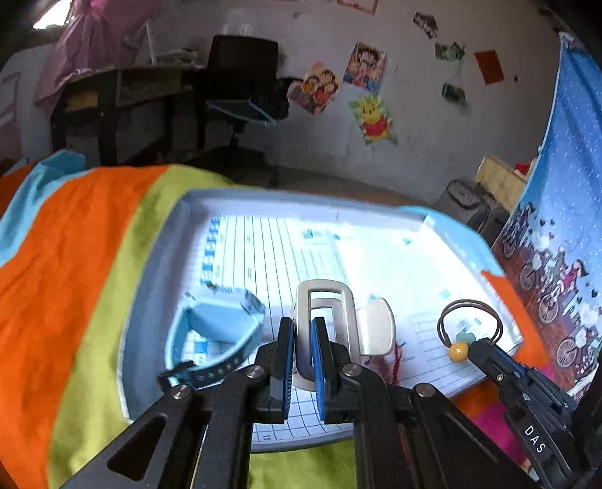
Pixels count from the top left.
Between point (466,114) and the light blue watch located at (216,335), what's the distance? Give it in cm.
239.1
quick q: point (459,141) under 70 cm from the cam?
No
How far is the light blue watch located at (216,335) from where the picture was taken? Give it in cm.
14.4
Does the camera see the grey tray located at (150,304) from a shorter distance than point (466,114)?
Yes
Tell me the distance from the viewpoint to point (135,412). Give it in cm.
7.8
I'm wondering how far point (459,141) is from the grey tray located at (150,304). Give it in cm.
240.1
